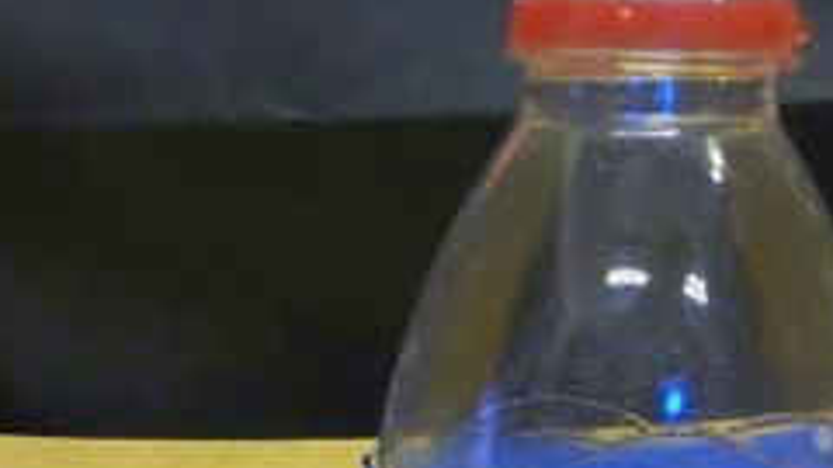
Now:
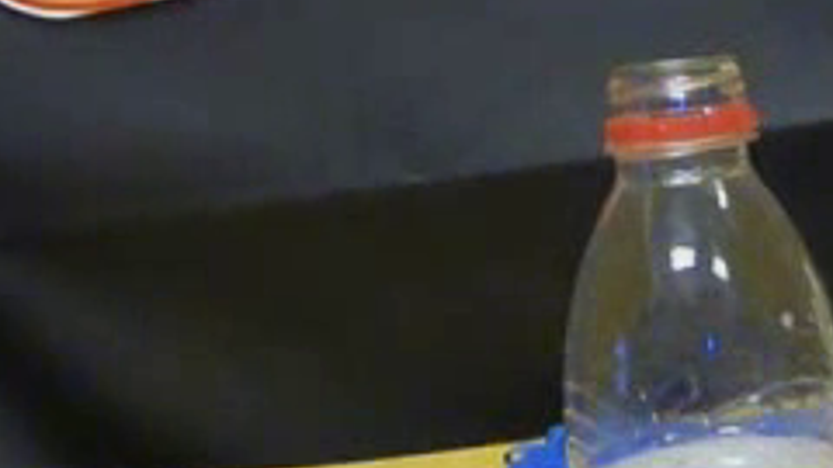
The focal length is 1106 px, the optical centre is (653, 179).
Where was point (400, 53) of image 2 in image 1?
out of view
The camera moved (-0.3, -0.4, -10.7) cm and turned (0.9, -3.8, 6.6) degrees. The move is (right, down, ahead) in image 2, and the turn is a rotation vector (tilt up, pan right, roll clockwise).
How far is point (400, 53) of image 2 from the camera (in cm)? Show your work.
In image 1: out of view, so can't triangulate
Estimated depth ≈ 65.7 cm
